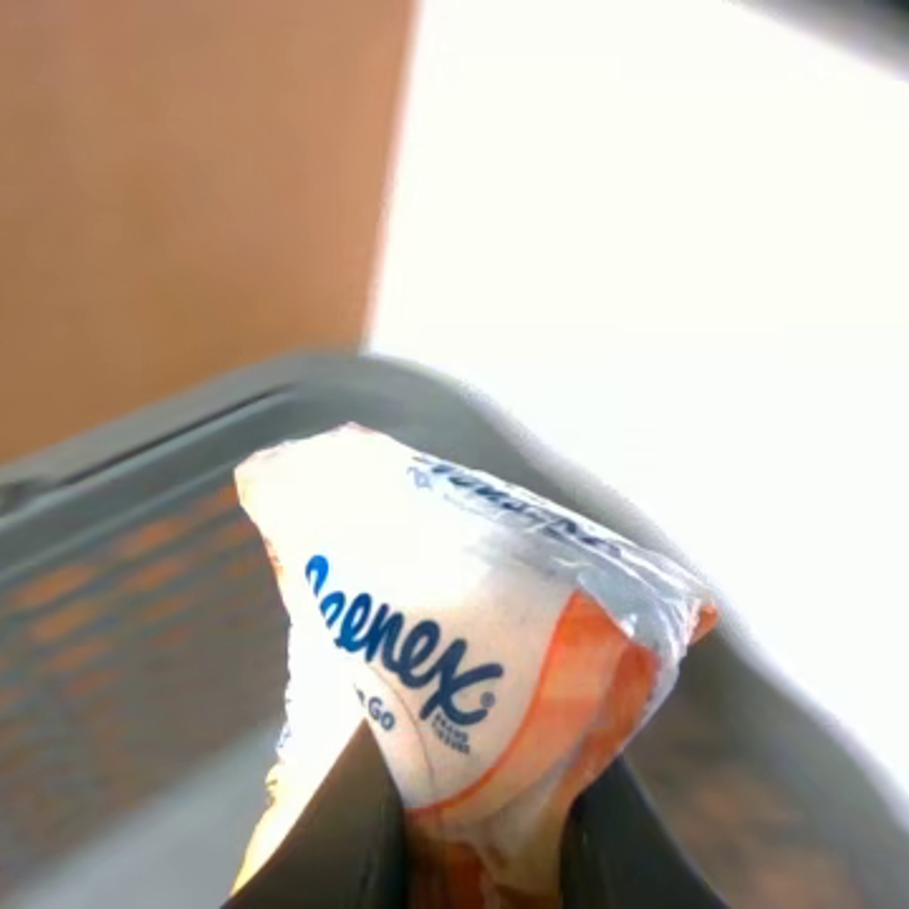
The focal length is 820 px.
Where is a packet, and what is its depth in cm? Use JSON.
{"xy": [496, 627], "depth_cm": 7.6}
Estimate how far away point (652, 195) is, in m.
0.431
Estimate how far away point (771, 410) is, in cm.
44.5
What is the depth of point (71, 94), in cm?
35.5
